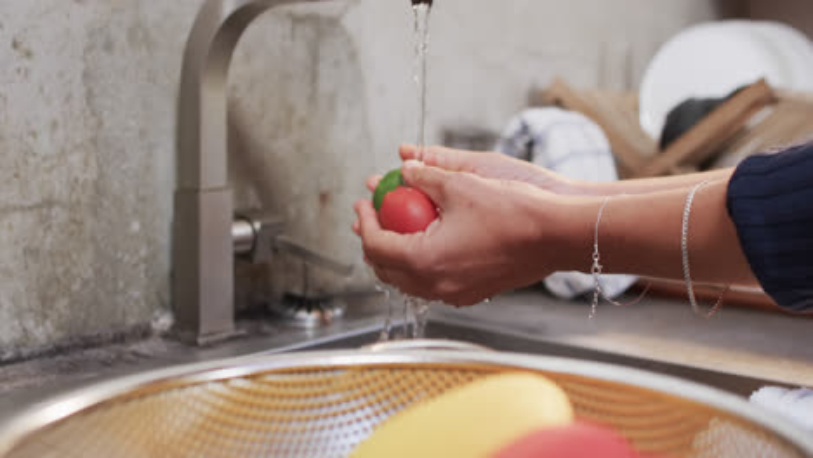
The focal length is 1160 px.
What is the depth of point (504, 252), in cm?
79.1
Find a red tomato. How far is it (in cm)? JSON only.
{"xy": [407, 210], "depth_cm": 83.1}
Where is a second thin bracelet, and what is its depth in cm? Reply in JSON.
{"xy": [685, 255], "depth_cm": 73.4}
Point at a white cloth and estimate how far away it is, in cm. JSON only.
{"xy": [572, 162], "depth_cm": 128.3}
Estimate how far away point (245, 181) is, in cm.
111.7
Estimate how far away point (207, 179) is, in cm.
100.4
